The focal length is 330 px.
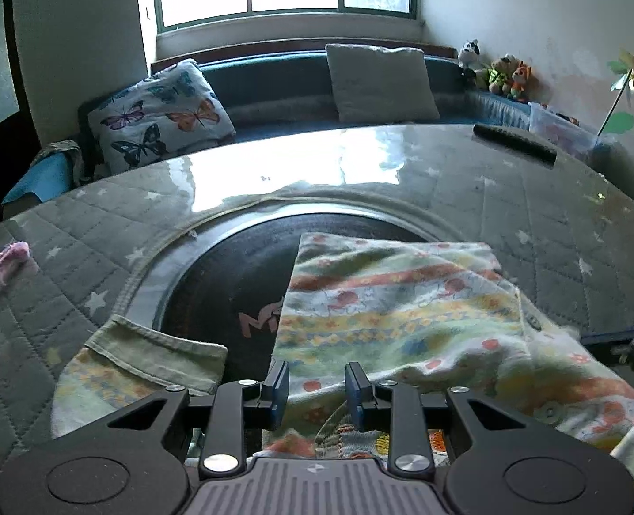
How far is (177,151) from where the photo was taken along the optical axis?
1.28m

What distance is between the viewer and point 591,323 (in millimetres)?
187

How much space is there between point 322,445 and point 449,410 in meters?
0.08

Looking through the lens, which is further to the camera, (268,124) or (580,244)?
(268,124)

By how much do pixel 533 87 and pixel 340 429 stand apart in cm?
210.9

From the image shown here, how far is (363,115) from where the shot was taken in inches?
64.44

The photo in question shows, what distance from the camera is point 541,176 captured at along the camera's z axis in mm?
396

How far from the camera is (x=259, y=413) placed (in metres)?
0.09

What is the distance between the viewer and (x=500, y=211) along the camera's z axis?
309 mm

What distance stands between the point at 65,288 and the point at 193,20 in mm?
2478

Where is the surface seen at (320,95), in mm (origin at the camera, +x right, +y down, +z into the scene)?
(19, -896, 1651)

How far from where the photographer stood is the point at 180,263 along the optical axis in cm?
25.7

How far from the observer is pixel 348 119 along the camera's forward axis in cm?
164.7

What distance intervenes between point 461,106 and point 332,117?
0.88 m

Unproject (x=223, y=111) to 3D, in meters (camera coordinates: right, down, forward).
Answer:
(-0.443, -0.707, 1.416)

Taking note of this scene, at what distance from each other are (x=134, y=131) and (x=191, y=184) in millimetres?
1147

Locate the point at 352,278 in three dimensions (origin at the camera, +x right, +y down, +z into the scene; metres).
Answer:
(0.025, 0.015, 0.235)

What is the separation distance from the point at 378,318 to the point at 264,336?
73 millimetres

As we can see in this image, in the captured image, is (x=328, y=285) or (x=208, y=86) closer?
(x=328, y=285)

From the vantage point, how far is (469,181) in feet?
1.19

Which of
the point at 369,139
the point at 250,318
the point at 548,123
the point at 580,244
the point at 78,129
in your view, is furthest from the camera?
the point at 78,129

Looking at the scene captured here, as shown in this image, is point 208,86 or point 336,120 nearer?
point 208,86

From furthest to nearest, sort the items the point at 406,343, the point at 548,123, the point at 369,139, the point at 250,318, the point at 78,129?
the point at 78,129 → the point at 548,123 → the point at 369,139 → the point at 250,318 → the point at 406,343
